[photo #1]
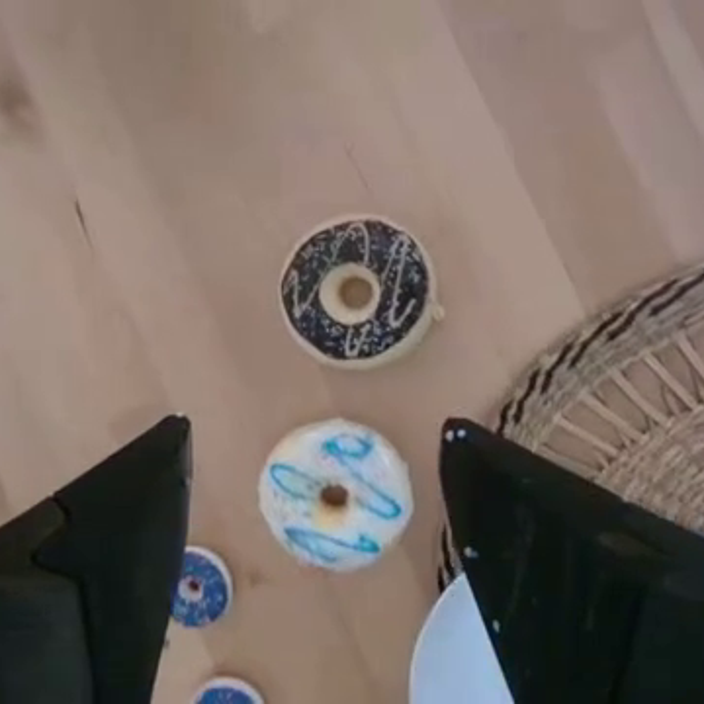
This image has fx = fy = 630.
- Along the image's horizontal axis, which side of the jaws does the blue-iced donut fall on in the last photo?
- Left.
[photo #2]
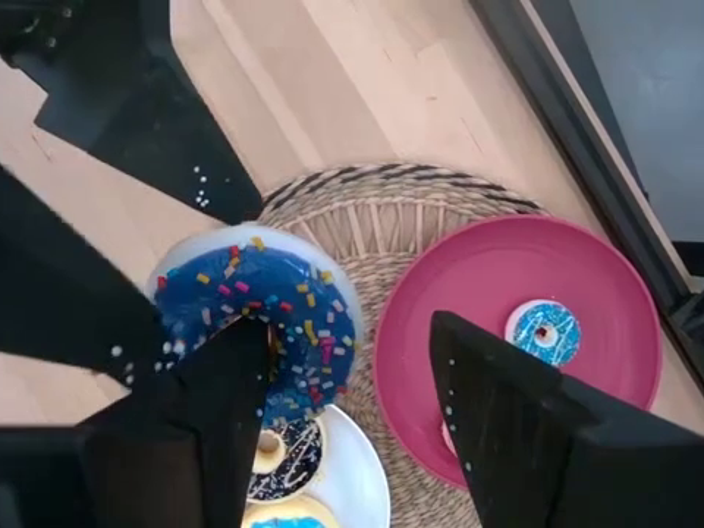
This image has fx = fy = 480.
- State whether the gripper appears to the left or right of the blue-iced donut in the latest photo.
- Right.
